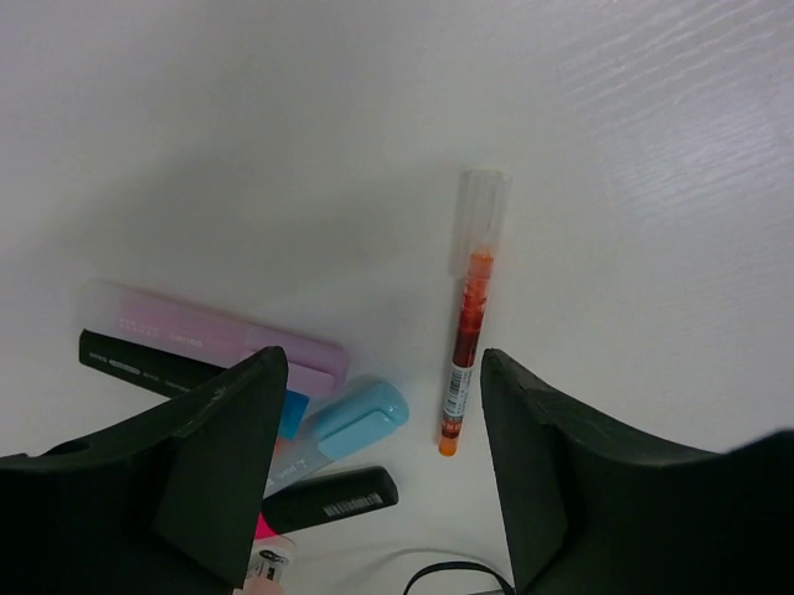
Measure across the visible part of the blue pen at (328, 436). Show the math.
True size ≈ 2.5 cm
Edges: (316, 412), (340, 459)
Size in the image = √((340 − 316)² + (459 − 412)²) = 53 px
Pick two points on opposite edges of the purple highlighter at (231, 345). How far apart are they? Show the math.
True size ≈ 12.4 cm
Edges: (79, 303), (344, 377)
Size in the image = √((344 − 79)² + (377 − 303)²) = 275 px
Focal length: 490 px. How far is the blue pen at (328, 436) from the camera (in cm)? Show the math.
Distance from the camera = focal length × true size ÷ size in the image = 490 × 2.5 ÷ 53 = 23.1 cm
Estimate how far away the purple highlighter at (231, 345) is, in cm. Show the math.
Distance from the camera = focal length × true size ÷ size in the image = 490 × 12.4 ÷ 275 = 22.1 cm
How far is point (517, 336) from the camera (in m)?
0.207
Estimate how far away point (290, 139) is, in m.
0.170
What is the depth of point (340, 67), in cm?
15.7
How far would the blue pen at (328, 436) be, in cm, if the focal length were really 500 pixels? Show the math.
Distance from the camera = focal length × true size ÷ size in the image = 500 × 2.5 ÷ 53 = 23.6 cm
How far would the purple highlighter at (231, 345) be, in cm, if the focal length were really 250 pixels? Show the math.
Distance from the camera = focal length × true size ÷ size in the image = 250 × 12.4 ÷ 275 = 11.3 cm
